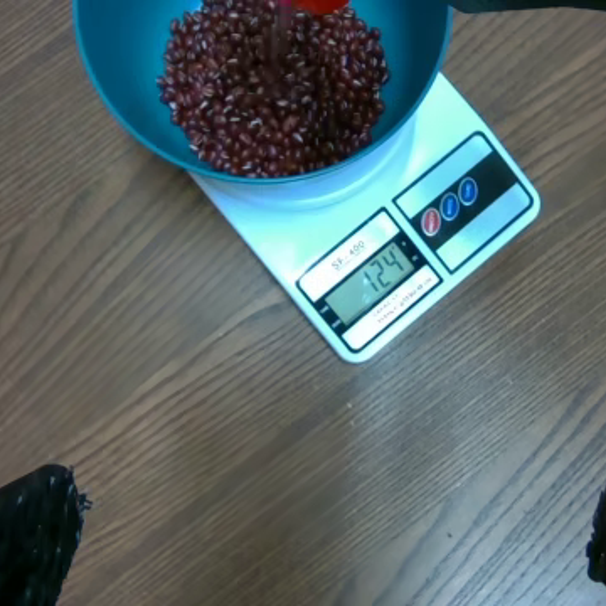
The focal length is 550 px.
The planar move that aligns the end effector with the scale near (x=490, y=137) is 0.08 m right and 0.02 m up.
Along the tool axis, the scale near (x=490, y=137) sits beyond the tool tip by 0.26 m.
